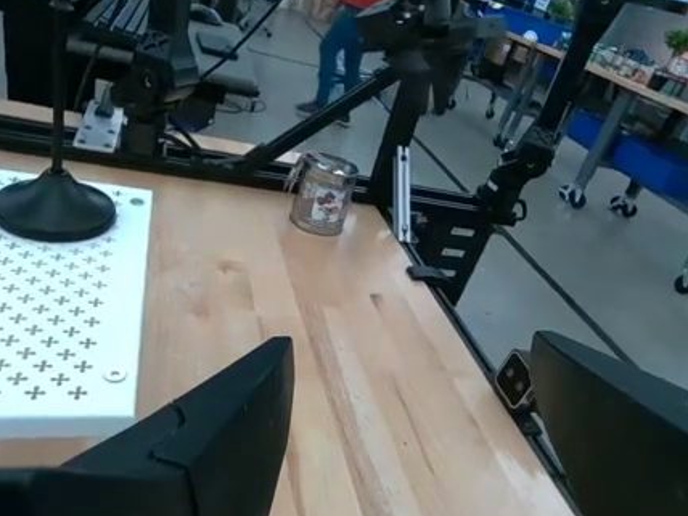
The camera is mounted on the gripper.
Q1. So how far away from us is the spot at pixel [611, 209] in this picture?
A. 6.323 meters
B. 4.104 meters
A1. B. 4.104 meters

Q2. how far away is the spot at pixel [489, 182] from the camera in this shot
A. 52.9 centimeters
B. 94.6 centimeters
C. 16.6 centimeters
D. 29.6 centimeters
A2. B. 94.6 centimeters

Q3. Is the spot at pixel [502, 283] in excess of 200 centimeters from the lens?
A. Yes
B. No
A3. A. Yes

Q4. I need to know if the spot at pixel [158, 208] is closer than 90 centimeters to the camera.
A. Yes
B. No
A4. A. Yes

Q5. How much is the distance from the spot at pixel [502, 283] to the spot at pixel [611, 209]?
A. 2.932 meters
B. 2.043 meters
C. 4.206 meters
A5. B. 2.043 meters

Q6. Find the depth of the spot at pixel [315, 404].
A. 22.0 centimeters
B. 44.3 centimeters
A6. B. 44.3 centimeters

